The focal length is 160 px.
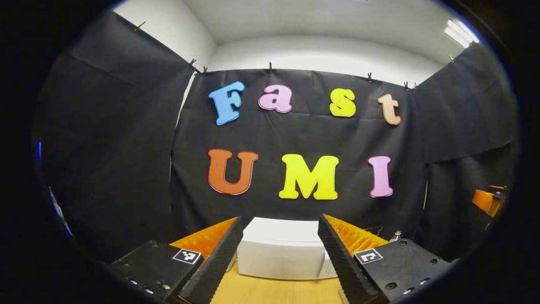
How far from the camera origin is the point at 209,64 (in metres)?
1.59

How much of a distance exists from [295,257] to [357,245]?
42.0 centimetres

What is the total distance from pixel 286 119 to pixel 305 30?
5.556ft

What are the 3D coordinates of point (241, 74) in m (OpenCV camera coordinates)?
(-0.230, -0.659, 1.061)

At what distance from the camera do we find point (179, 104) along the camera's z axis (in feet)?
3.04

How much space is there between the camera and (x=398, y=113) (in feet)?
2.78

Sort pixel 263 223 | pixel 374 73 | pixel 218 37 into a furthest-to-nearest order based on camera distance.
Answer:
pixel 218 37 → pixel 374 73 → pixel 263 223

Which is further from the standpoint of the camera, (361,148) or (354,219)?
(361,148)

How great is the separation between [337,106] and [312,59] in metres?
0.90

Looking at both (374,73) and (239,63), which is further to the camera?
(239,63)

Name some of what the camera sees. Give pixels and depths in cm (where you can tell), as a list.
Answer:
- white microwave (279, 256): 39.4 cm
- wooden table (265, 299)

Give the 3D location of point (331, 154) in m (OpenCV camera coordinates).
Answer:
(0.358, 0.019, 0.885)

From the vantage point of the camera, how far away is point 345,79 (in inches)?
38.46

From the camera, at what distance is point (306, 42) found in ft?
4.86

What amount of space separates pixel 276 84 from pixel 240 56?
3.253 feet

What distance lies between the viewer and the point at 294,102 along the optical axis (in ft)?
3.22

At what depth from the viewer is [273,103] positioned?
995mm

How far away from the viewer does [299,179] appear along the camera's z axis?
0.87 m
